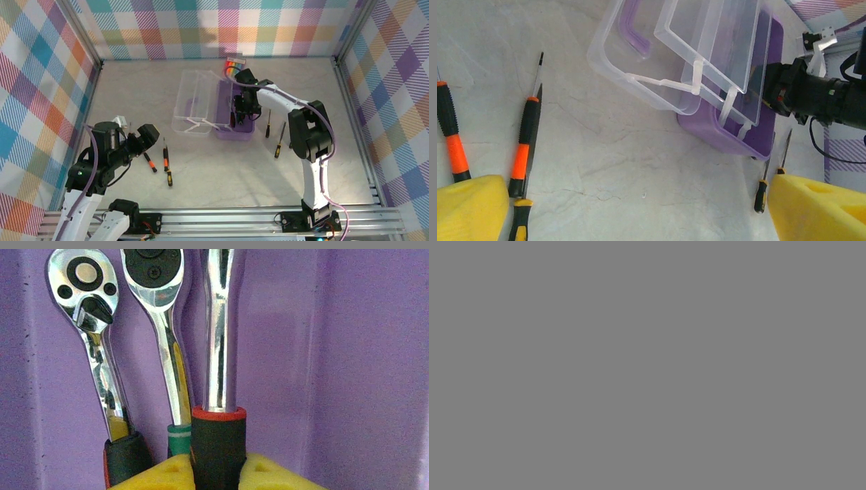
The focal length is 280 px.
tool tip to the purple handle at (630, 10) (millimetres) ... 320
